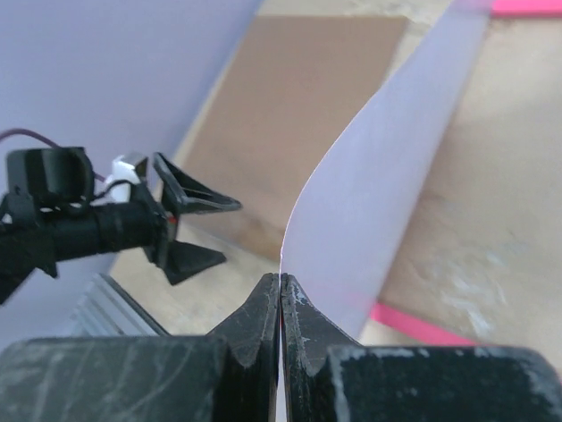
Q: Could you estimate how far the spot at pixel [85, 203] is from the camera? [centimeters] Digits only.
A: 41.0
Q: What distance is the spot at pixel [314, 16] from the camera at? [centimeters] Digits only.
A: 65.7
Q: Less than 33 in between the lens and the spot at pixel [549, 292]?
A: yes
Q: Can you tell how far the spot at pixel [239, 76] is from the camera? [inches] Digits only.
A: 27.7
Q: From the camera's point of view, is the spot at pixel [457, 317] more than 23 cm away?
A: yes
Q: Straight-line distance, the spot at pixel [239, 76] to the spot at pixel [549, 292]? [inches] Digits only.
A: 22.5
